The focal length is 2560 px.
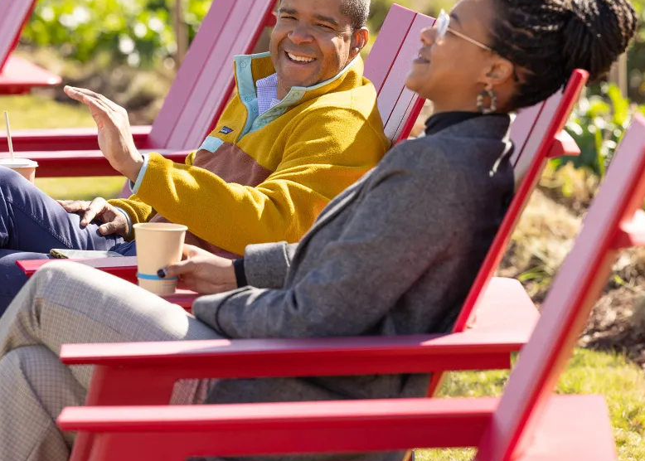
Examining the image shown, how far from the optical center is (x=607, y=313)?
8692 mm

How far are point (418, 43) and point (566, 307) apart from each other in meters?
3.21

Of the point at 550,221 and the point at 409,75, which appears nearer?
the point at 409,75

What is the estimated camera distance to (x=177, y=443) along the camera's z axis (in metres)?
3.68

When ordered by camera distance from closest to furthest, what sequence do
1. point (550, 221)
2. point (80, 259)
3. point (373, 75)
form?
point (80, 259) → point (373, 75) → point (550, 221)

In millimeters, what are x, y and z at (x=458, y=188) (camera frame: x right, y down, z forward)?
(228, -70, 4273)

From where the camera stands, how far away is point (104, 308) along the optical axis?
172 inches

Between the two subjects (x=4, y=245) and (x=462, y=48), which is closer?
(x=462, y=48)

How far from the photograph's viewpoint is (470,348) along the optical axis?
4.19m

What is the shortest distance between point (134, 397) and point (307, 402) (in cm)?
31

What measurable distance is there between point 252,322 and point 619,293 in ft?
15.3

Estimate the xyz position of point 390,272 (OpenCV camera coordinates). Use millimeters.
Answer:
(112, 69, 4234)

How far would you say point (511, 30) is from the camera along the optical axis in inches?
174

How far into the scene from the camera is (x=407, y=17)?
23.0ft

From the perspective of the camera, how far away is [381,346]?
4070 millimetres

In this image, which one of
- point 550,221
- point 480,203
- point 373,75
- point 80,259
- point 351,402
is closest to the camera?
point 351,402

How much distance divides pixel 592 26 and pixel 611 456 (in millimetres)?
1036

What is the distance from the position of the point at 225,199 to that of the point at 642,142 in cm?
235

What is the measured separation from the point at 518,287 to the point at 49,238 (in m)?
1.24

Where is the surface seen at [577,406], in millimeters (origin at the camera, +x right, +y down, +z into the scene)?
(401, 277, 4033)

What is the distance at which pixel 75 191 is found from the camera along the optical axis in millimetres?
13666

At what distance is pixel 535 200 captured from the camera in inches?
433
